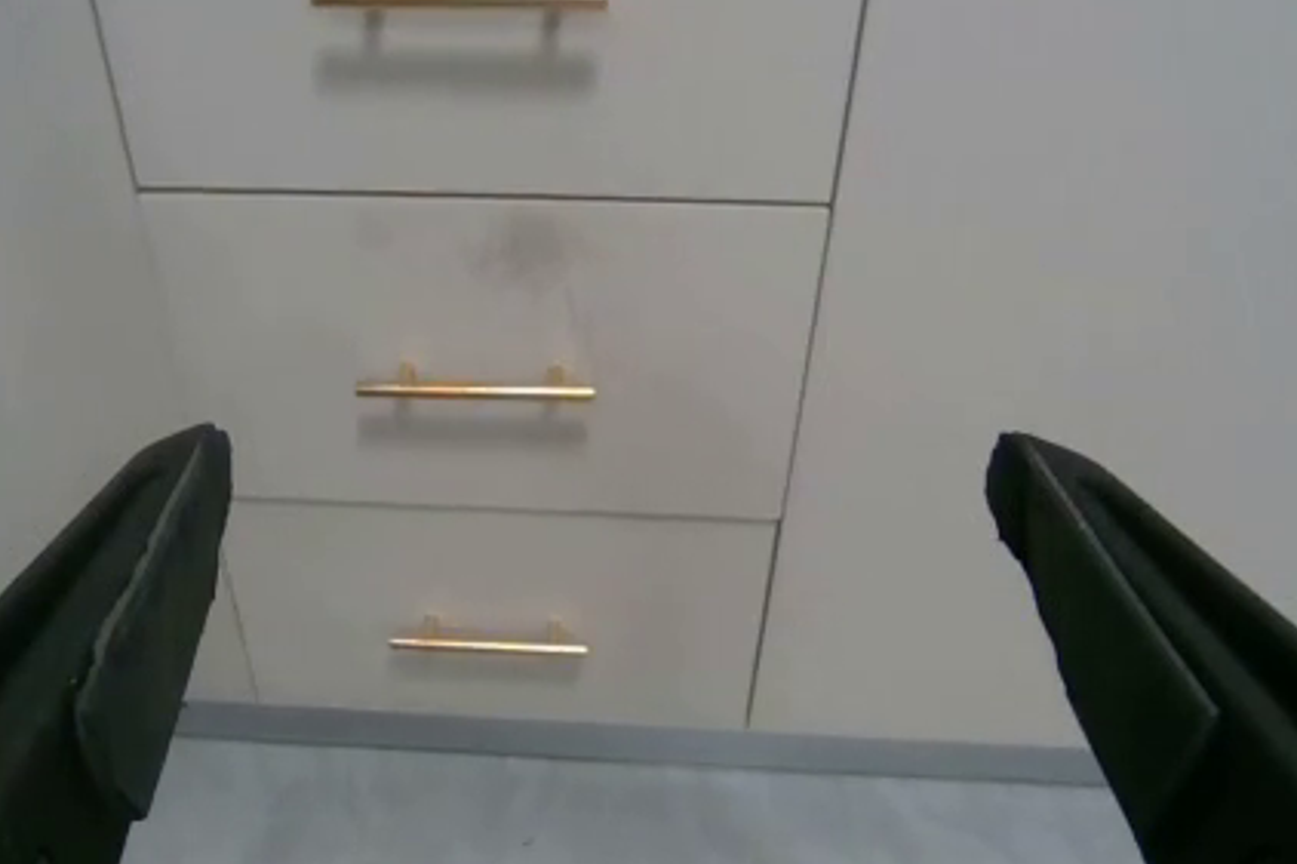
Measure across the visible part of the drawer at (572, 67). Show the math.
Physical span ~ 39.2 cm
Edge pixels: (112, 67), (849, 67)
Apparent span = 849 - 112 = 737 px
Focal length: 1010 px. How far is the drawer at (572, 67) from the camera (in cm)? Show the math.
Depth = focal length * physical span / apparent span = 1010 * 39.2 / 737 = 53.7 cm
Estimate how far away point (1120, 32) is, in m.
0.49
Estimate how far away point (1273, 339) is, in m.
0.59
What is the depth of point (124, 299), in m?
0.63
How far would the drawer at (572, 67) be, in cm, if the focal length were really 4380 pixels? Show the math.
Depth = focal length * physical span / apparent span = 4380 * 39.2 / 737 = 233.0 cm
